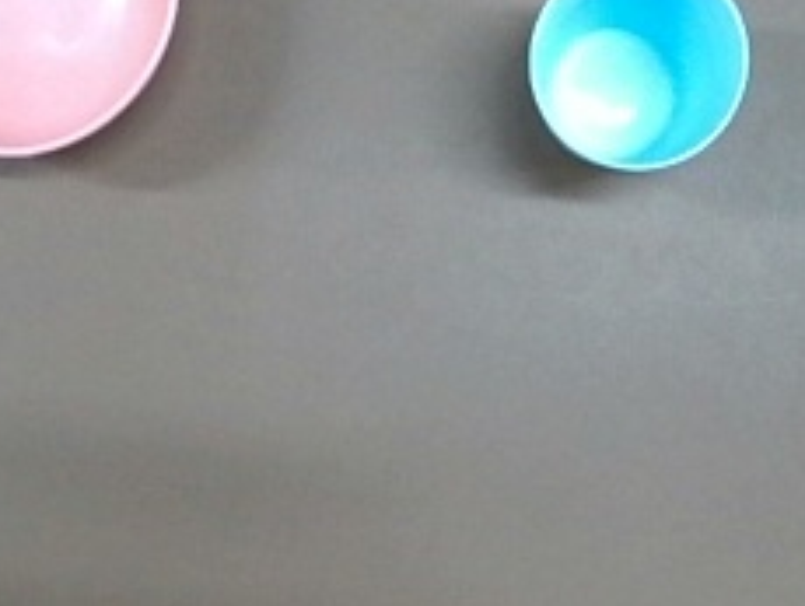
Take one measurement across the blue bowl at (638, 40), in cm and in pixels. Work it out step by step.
Physical size ~ 8.2 cm
Opposite edges: (530, 61), (747, 61)
Size in the image = 747 - 530 = 217 px
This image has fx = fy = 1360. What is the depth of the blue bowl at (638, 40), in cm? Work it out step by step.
Distance = focal length * physical size / size in the image = 1360 * 8.2 / 217 = 51.4 cm
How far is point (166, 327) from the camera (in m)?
0.57
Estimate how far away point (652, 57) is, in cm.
54.6
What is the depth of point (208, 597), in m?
0.58
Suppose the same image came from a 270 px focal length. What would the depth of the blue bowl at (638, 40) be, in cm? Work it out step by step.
Distance = focal length * physical size / size in the image = 270 * 8.2 / 217 = 10.2 cm
